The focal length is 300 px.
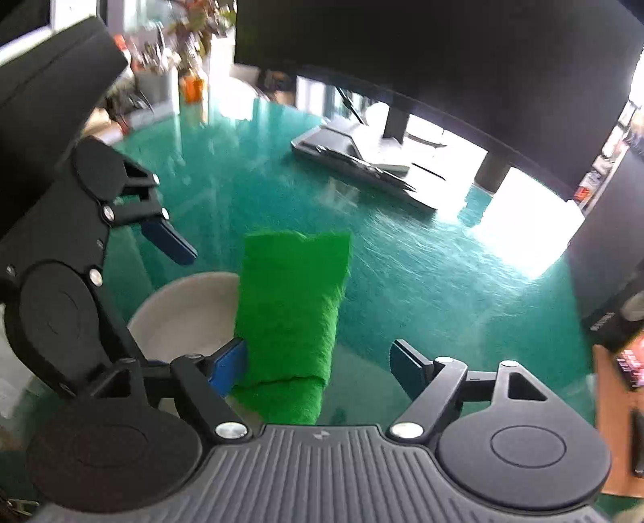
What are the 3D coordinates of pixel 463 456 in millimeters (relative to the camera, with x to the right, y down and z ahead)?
(27, 34, 43)

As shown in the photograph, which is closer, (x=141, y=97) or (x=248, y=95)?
(x=141, y=97)

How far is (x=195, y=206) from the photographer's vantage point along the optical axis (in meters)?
0.30

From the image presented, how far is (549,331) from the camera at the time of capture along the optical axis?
10.36 inches

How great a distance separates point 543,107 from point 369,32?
0.23 meters

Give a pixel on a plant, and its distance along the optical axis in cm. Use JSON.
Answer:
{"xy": [184, 49], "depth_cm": 48.8}

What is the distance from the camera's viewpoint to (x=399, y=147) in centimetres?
41.8

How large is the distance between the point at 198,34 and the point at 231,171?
462 mm

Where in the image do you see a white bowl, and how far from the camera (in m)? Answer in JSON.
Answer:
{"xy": [185, 314], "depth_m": 0.184}

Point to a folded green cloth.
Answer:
(293, 305)

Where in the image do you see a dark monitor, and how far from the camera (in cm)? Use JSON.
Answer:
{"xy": [442, 60], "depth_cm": 26.0}

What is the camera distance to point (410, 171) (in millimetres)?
394

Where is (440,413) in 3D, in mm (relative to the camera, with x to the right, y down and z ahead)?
(30, 34, 62)

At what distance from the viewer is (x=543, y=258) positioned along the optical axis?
13.70 inches

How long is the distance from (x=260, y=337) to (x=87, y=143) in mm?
150

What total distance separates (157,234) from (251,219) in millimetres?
122

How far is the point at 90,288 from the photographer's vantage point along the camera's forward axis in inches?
4.17

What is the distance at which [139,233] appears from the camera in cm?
26.9

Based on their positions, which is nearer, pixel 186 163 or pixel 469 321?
pixel 469 321

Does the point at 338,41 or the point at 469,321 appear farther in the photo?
the point at 338,41

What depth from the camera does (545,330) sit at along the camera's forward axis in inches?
10.34
